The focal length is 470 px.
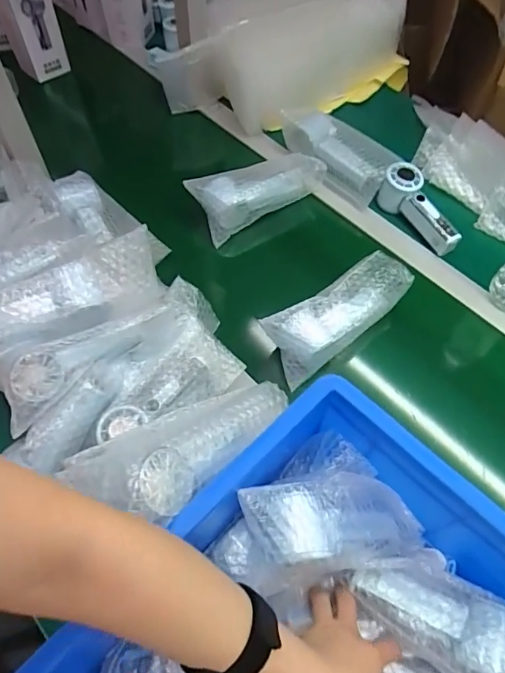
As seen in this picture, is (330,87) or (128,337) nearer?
(128,337)

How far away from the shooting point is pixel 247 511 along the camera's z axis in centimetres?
39.3

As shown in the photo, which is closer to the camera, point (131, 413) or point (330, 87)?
point (131, 413)

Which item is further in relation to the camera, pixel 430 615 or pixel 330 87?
pixel 330 87

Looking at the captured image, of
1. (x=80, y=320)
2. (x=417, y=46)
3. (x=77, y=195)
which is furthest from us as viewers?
(x=417, y=46)

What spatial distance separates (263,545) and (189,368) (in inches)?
8.74

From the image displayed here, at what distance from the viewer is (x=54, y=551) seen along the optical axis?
0.225 meters

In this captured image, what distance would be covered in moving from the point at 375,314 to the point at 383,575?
305 millimetres

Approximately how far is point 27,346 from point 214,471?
9.41 inches

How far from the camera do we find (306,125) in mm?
756

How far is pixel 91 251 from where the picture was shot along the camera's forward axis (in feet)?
1.617

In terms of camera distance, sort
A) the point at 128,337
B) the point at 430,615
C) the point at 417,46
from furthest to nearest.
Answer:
the point at 417,46 → the point at 128,337 → the point at 430,615

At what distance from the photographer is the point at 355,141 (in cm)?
74.0

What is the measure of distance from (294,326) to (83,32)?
0.898m

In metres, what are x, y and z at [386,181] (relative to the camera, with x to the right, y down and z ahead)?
(0.203, -0.236, 0.709)

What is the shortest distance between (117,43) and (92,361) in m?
0.796

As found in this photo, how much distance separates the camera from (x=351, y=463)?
0.452m

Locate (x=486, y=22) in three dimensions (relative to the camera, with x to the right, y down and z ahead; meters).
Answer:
(0.599, -0.805, 1.198)

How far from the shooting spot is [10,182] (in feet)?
2.272

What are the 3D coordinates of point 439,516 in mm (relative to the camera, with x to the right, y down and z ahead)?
(169, 162, 421)

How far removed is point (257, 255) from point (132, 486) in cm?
52.4

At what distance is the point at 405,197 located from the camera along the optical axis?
0.709 meters

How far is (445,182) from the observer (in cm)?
75.5
